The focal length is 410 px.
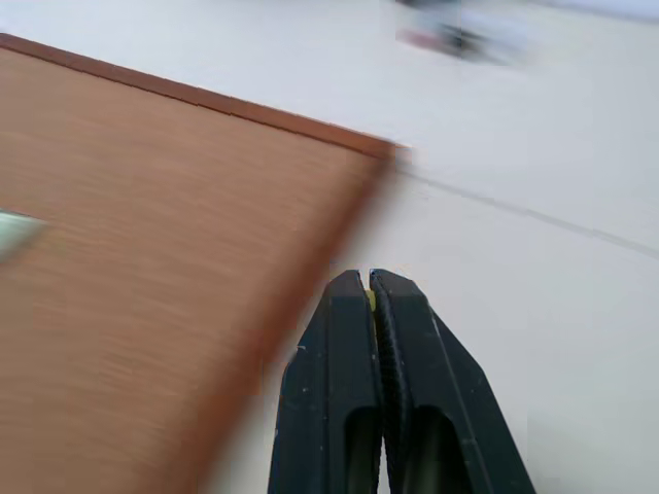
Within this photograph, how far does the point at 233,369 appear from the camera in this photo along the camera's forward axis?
0.150 meters

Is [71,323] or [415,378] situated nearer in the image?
[415,378]

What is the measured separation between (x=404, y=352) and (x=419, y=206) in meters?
0.176

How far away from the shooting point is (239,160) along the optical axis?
0.788ft

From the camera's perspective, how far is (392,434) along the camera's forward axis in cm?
6.5

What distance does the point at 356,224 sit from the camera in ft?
0.673

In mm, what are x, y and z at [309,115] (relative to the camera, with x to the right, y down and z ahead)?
(-12, -95, 293)

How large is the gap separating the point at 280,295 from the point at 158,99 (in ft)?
0.645

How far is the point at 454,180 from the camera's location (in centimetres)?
24.8

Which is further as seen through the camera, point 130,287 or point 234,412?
point 130,287

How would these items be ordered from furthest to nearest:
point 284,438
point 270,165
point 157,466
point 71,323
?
point 270,165
point 71,323
point 157,466
point 284,438

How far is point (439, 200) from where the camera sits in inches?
9.28

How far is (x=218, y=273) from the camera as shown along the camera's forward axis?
180 mm

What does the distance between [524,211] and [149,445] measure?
0.219 metres

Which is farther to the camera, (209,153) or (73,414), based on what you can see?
(209,153)

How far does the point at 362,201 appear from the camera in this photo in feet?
0.715

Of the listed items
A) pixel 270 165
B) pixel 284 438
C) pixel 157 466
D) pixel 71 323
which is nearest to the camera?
pixel 284 438

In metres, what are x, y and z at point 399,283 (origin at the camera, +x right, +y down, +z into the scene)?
(0.015, 0.008, 0.085)

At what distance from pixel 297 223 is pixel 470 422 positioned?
156mm

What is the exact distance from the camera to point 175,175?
227mm

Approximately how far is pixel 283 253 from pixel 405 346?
0.129 metres

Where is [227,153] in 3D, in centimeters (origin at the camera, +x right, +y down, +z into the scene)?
(-6.0, -5.6, 24.4)

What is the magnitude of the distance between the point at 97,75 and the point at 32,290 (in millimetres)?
209
